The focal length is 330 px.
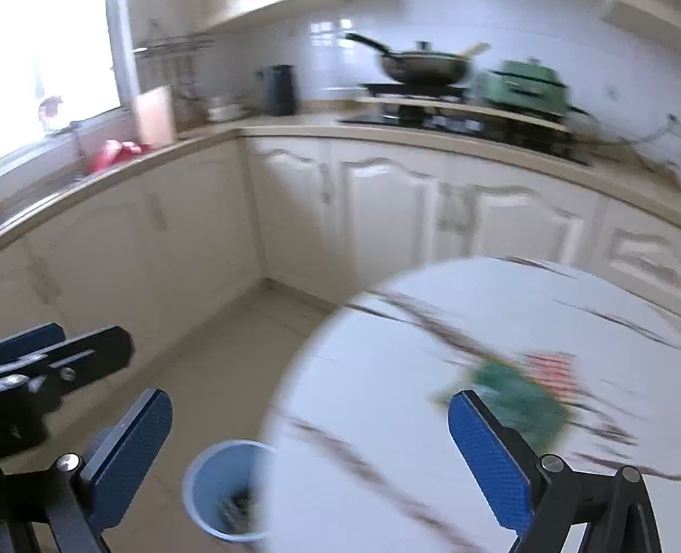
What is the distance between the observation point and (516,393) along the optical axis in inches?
9.94

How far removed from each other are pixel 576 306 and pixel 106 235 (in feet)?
3.663

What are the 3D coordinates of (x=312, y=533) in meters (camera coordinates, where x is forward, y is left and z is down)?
(0.171, 0.014, 0.169)

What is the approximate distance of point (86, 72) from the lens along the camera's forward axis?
0.994 m

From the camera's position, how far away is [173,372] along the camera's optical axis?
1.142 meters

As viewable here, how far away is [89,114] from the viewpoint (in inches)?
42.72

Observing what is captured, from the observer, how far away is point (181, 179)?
38.79 inches

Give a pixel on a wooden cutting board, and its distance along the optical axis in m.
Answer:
[156, 115], 1.031 m

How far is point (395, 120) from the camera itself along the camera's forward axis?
967mm

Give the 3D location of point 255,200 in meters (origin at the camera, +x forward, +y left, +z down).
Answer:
(1.267, 0.330, -0.306)

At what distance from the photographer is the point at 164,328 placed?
1098 mm

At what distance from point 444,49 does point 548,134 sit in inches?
22.11

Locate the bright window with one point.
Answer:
(27, 48)

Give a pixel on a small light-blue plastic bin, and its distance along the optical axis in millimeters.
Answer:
(226,489), 693 millimeters

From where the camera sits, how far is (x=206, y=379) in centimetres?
112.6

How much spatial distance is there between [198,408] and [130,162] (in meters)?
0.857

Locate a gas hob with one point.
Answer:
(412, 120)

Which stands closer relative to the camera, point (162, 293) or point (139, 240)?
point (139, 240)

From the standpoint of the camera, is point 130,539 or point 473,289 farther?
point 130,539

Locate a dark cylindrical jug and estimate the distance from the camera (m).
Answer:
(279,88), 1.198 m

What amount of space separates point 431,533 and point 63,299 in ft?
3.452

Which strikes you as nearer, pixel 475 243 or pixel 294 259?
pixel 475 243

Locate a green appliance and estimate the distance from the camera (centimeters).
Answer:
(527, 86), 63.2 centimeters
